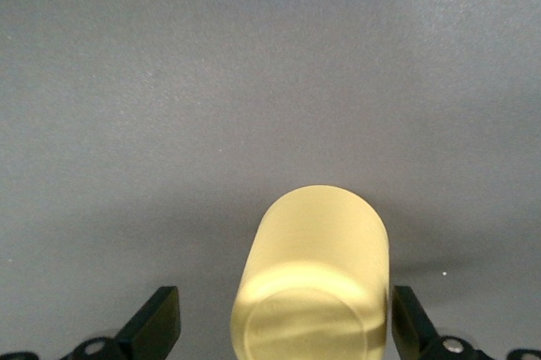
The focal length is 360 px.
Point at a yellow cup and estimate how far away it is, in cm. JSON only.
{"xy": [309, 317], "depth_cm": 12.6}
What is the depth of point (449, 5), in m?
0.181
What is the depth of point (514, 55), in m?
0.183
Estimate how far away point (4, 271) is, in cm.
23.0
